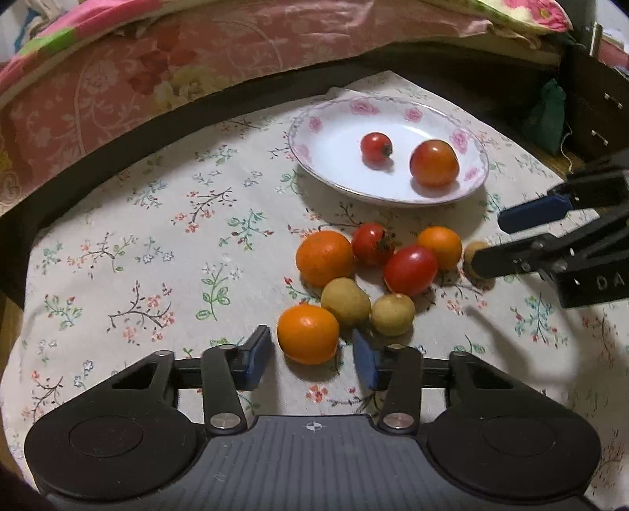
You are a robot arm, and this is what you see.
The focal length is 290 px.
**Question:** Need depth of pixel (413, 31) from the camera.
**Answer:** About 34.2 centimeters.

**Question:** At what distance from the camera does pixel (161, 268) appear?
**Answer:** It's 20.0 centimeters away.

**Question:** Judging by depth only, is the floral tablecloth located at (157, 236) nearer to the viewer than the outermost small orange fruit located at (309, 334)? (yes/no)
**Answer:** no

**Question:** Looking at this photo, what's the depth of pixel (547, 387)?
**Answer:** Somewhere near 13.5 centimeters.

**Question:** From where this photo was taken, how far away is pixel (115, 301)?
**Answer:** Roughly 18.2 centimeters.

